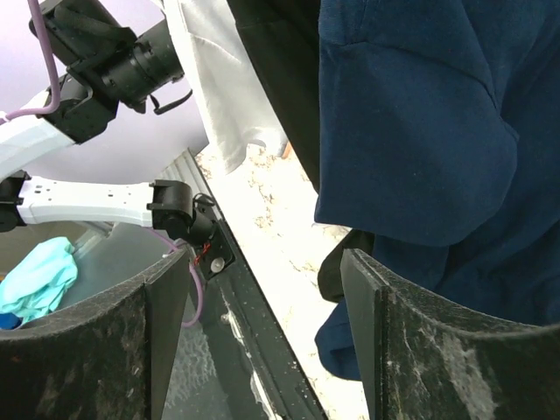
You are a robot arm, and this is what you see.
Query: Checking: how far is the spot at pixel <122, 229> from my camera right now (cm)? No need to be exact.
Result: 87
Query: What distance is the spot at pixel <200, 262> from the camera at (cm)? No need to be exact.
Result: 67
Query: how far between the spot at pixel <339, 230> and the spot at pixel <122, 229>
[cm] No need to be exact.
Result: 59
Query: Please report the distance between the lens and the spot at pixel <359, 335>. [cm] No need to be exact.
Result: 12
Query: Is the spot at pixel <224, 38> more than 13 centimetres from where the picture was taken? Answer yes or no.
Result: yes
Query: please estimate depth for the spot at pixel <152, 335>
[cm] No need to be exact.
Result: 10
